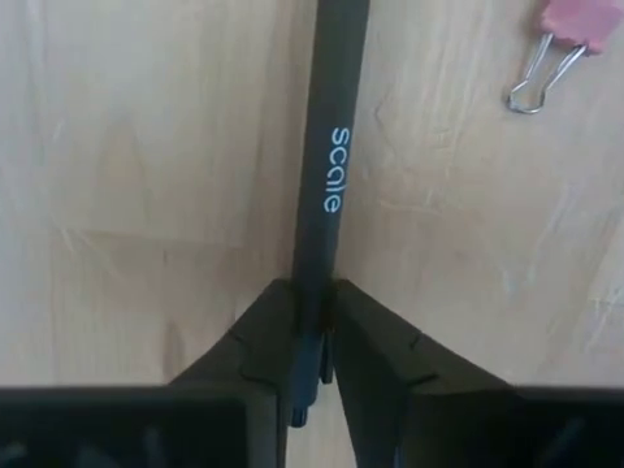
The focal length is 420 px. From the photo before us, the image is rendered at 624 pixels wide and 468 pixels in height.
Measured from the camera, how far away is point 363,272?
4.32 inches

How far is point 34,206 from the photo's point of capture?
0.098 m

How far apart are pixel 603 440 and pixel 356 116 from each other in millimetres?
75

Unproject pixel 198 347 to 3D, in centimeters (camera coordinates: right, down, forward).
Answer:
(-3.2, 3.1, 11.5)

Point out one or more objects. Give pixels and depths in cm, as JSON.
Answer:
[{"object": "black pen", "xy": [325, 155], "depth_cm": 8.9}]

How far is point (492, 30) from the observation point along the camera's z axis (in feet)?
0.315

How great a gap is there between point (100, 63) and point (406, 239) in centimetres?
8.3

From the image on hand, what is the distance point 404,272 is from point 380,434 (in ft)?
0.148

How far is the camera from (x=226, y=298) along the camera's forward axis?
110 millimetres

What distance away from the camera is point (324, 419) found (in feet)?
0.396

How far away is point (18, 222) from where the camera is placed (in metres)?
0.099

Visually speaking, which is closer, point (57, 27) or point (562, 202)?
point (57, 27)

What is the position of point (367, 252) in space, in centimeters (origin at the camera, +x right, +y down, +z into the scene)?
(1.4, 0.5, 10.9)

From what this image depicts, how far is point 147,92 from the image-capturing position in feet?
0.304

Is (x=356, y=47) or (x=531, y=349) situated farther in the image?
(x=531, y=349)

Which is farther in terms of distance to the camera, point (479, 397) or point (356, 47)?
point (356, 47)

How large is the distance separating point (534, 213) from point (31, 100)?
0.407 feet

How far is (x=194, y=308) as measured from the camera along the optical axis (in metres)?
0.111
